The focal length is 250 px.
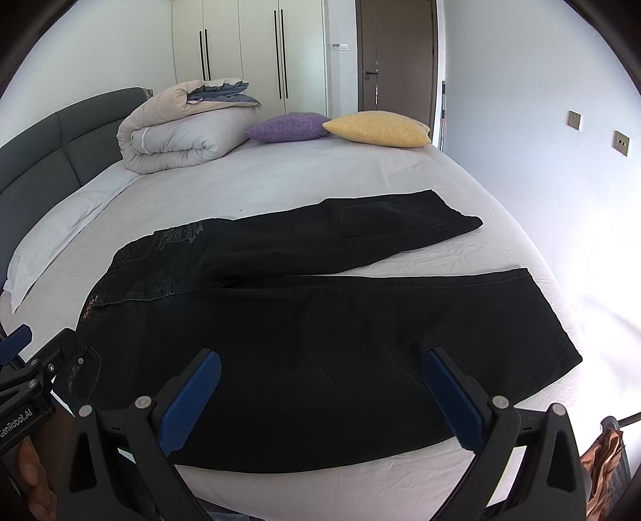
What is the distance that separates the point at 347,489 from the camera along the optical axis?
156 mm

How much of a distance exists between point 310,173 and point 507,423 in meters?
0.727

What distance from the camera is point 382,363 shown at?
237 mm

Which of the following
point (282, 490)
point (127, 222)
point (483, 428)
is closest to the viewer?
point (483, 428)

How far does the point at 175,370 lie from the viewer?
0.223 meters

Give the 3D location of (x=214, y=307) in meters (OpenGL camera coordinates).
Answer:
(-0.133, -0.034, -0.285)

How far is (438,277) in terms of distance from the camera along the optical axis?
325 millimetres

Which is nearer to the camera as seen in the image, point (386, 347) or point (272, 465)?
point (272, 465)

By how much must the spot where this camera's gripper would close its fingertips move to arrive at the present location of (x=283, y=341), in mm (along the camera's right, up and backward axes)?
(-41, -29, -125)

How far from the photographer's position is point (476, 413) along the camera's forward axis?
0.210 ft

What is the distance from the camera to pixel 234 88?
1097 mm

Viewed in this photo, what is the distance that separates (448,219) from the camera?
0.437m

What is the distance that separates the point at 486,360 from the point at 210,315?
0.332 m

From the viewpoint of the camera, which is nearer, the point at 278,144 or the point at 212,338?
the point at 212,338

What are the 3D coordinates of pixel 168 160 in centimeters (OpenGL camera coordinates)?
(-76.8, 59.7, -96.2)

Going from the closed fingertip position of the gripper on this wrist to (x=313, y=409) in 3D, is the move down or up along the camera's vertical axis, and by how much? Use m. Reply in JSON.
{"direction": "down", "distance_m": 0.083}

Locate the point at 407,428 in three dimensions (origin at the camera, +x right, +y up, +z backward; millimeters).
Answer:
(79, -137, -188)

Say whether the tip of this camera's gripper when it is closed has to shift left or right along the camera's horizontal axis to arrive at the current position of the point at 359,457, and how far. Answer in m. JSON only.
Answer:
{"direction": "right", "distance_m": 0.032}

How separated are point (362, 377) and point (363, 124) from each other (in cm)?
104.0

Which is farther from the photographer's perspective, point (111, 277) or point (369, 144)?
point (369, 144)

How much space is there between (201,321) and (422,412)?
0.265 metres

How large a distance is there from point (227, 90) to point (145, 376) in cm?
151.2

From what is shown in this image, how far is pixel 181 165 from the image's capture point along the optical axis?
0.971 m

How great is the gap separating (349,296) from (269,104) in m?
3.025

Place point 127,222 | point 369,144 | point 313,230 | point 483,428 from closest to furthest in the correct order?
1. point 483,428
2. point 313,230
3. point 127,222
4. point 369,144

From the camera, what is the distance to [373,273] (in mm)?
338

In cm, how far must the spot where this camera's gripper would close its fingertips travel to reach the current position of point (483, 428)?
9.0
